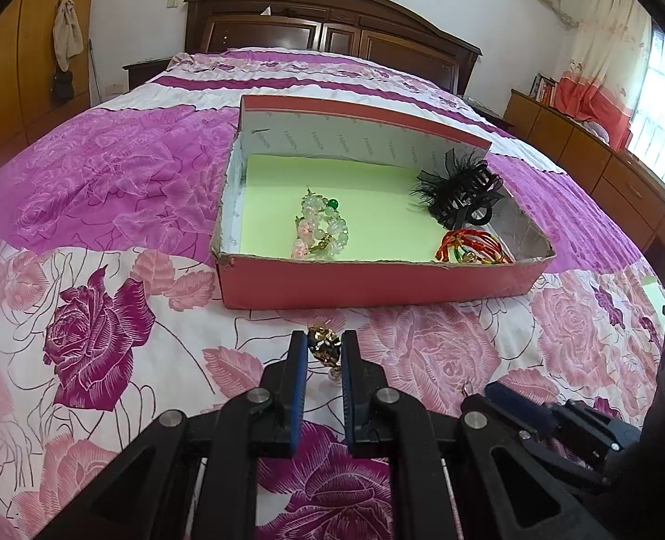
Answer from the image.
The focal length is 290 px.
1. distance camera the spot at column 110, row 293
(Unit: inches) Just the number.
5.5
2. Estimate the distance from the camera to the spot at column 329, row 229. (Unit: inches) Just the number.
8.4
3. Measure how far the spot at column 410, row 140 and the spot at column 251, row 308 are from each other. (Unit: inches) Just the number.
8.8
4. Can you tell if the spot at column 251, row 308 is more than 4 inches away from the camera?
yes
